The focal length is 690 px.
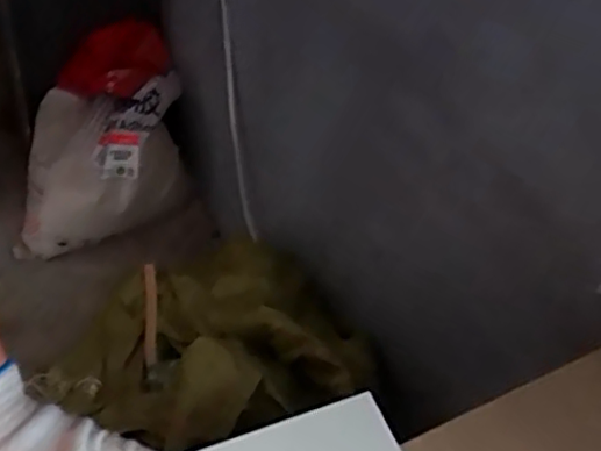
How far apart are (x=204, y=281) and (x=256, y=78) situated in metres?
0.35

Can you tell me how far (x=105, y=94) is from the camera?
1.38 meters

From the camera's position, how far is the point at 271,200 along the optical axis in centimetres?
122.4

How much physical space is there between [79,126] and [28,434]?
1.03 metres

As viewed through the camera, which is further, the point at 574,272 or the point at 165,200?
the point at 165,200

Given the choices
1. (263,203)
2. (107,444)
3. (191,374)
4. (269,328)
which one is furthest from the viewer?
(263,203)

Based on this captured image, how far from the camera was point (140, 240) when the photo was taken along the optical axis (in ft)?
4.80

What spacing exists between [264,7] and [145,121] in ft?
1.17

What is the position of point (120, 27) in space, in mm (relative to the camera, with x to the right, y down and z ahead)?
(-398, -438, 1464)

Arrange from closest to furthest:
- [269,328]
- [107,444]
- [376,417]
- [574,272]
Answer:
[107,444], [376,417], [574,272], [269,328]

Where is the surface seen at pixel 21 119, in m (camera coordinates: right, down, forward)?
(-0.586, -0.222, 1.379)

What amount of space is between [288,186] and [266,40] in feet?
0.79

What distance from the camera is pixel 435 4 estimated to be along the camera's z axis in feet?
2.56

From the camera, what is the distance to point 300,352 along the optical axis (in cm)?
91.0

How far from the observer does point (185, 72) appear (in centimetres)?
140.7

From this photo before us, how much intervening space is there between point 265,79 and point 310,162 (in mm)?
163

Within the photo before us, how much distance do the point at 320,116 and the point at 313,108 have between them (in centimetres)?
1.8

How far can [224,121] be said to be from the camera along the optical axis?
129.6 centimetres

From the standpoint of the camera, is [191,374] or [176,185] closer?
[191,374]

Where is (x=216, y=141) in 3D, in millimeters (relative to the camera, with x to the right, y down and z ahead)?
(-169, -169, 1366)

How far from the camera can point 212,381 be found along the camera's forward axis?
806 mm

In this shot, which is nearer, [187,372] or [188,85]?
[187,372]

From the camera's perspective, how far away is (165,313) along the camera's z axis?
1.15 metres
